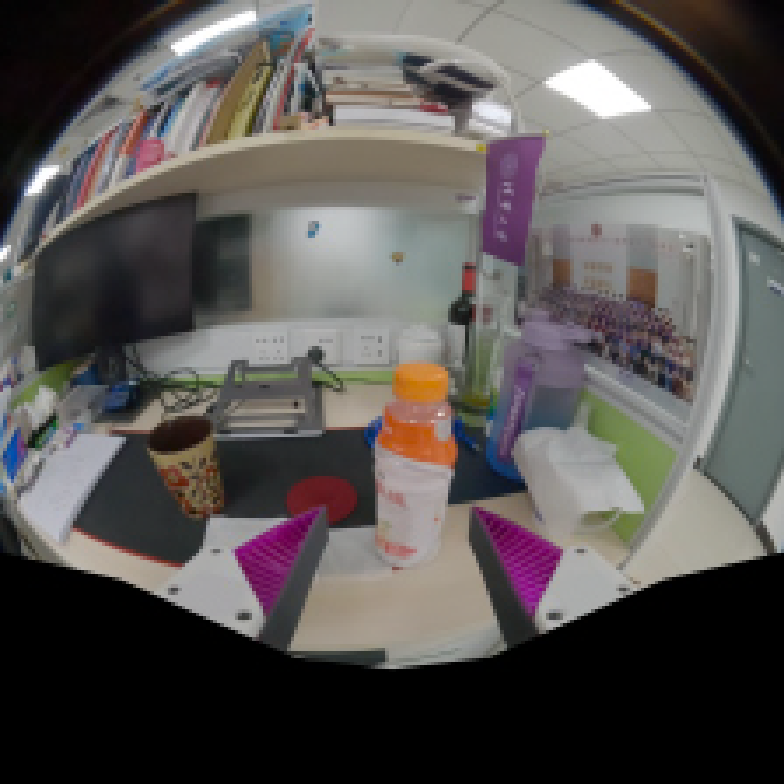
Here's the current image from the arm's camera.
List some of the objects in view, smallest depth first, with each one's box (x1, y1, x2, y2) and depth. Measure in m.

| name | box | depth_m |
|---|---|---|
| orange-capped plastic bottle | [374, 364, 458, 567] | 0.210 |
| brown patterned cup | [147, 416, 224, 518] | 0.296 |
| purple pennant flag | [483, 136, 546, 266] | 0.313 |
| black desk mat | [74, 430, 522, 564] | 0.351 |
| red round coaster | [287, 476, 357, 525] | 0.356 |
| dark wine bottle | [448, 262, 476, 368] | 0.632 |

